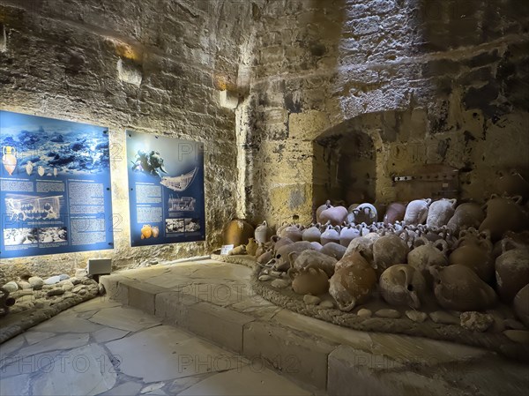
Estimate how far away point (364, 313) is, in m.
1.851
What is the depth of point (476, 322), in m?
1.606
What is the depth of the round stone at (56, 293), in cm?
283.6
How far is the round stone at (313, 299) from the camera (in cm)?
213.5
